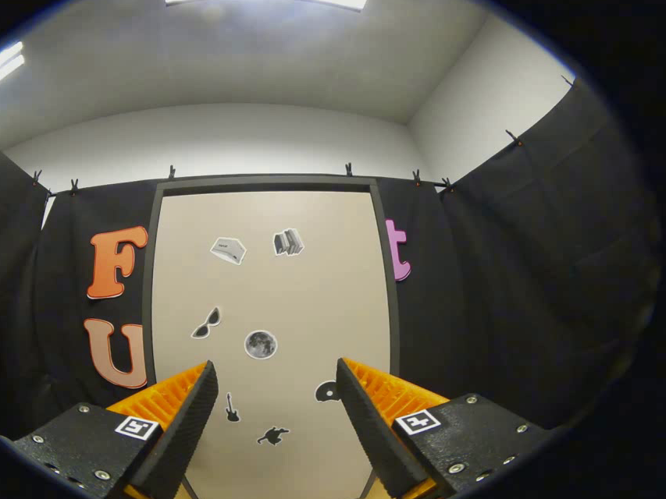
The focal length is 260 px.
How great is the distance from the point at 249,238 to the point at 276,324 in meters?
0.143

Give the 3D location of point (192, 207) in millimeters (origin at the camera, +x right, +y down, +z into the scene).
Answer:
(-206, -76, 336)

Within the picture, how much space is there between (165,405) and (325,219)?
13.40 inches

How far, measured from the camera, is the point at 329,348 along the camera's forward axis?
0.325 m

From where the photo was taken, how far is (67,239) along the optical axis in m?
0.544

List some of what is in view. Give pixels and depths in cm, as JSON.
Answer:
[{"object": "guitar", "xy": [230, 412], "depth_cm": 26.5}, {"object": "moon disc", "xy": [261, 345], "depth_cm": 30.5}, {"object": "shoe cabinet door", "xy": [269, 294], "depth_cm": 32.9}]

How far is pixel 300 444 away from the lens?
0.273m

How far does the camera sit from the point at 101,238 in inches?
24.51

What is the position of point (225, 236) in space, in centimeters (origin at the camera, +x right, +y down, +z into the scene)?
(-15.0, -2.2, 33.6)

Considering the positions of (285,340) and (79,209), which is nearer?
(285,340)

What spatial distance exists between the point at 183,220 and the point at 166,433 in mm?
344

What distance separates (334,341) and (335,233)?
0.582 feet

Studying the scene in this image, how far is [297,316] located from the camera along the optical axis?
32.8 centimetres

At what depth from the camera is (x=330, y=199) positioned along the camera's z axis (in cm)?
39.4

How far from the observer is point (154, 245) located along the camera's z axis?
30.9cm

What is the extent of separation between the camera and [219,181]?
0.362 m

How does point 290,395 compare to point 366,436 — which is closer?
point 366,436

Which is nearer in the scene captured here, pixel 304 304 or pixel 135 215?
pixel 304 304
